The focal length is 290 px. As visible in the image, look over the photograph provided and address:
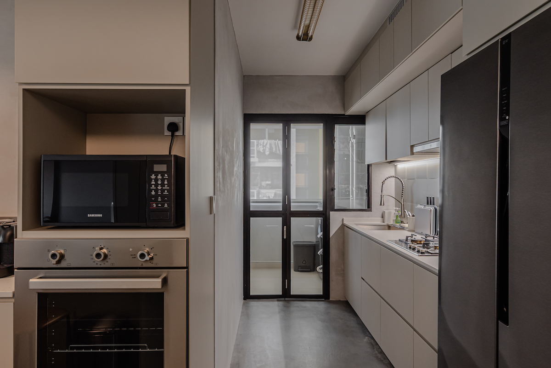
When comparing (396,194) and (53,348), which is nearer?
(53,348)

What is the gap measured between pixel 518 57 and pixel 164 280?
1.37 metres

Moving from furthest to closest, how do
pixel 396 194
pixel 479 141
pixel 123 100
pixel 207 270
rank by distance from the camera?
pixel 396 194 > pixel 207 270 > pixel 123 100 > pixel 479 141

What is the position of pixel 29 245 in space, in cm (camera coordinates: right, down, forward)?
(-91, 23, 105)

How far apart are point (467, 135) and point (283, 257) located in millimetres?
2684

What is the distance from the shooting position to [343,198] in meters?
3.46

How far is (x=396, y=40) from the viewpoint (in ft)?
6.49

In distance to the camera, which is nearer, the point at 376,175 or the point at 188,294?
the point at 188,294

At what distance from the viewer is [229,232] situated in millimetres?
2234

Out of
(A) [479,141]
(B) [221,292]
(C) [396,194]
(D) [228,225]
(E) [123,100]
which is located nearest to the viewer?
(A) [479,141]

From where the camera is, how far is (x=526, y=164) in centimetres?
82

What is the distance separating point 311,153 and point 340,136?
1.37 feet

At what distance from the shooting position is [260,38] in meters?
2.54

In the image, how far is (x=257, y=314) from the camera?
3029 millimetres

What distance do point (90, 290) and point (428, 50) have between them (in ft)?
6.92

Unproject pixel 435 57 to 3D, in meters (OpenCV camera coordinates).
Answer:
(1.02, -0.81, 1.83)

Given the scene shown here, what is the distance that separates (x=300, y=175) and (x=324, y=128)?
2.08 ft

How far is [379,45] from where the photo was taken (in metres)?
2.32

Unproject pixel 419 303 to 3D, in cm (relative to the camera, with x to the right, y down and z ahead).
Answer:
(85, 70, 167)

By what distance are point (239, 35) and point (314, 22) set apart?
702 millimetres

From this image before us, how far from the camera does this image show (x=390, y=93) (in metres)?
2.59

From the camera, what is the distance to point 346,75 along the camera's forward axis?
334 centimetres
